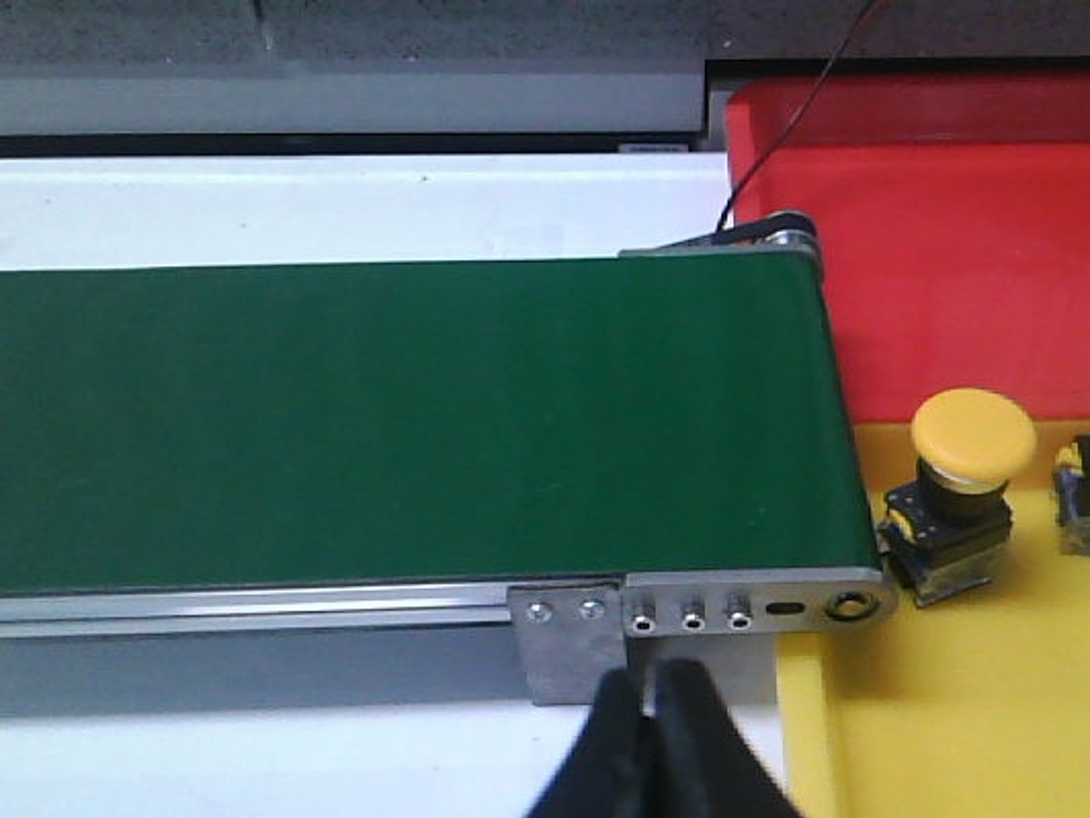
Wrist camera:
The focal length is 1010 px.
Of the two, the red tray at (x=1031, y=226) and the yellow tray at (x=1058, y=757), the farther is the red tray.
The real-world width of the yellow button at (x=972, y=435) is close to 0.037 m.
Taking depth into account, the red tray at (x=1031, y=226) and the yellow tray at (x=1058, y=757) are 0.289 m apart.
